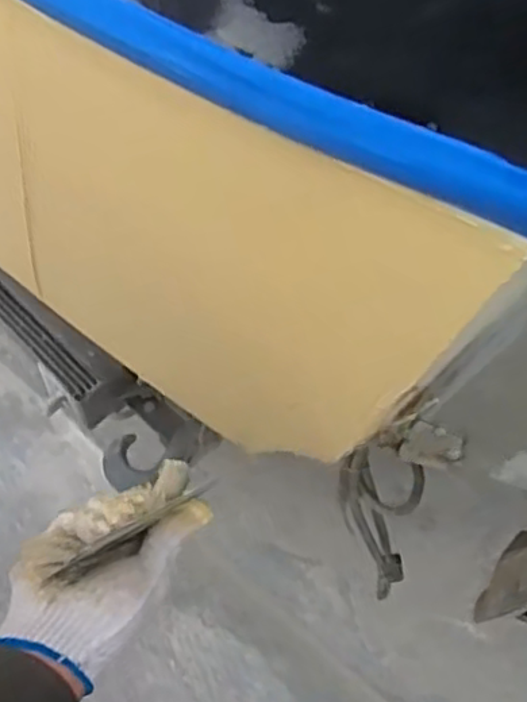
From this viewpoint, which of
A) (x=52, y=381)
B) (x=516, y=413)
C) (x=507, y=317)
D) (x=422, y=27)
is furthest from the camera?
(x=52, y=381)

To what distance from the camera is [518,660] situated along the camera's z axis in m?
1.274

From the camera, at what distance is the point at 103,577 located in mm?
464

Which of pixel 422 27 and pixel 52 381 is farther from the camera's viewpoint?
pixel 52 381

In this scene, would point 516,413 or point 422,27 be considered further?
point 516,413

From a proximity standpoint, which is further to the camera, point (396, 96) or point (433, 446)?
point (433, 446)

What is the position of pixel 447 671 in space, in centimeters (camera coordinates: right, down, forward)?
(28.8, 50.6, 125.9)

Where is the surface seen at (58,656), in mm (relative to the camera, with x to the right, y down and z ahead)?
(-115, 171, 431)

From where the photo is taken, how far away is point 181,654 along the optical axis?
49.46 inches

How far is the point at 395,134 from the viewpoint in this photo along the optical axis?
0.833ft

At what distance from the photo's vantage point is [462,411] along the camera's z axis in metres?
0.366

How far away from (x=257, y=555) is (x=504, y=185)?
1.151 metres

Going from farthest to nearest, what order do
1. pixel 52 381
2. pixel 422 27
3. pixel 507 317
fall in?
pixel 52 381 → pixel 507 317 → pixel 422 27

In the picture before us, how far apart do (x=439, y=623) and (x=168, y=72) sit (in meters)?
1.142

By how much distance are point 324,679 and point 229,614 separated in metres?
0.181

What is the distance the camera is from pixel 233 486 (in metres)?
1.336

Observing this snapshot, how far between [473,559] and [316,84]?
3.725ft

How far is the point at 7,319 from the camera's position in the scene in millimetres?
1063

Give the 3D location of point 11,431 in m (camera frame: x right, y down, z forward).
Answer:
(-0.483, 0.153, 1.463)

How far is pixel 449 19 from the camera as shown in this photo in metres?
0.231

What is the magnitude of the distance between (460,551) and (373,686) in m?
0.253

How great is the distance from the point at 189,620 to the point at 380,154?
114.7 cm

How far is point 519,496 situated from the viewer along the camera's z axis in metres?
1.268
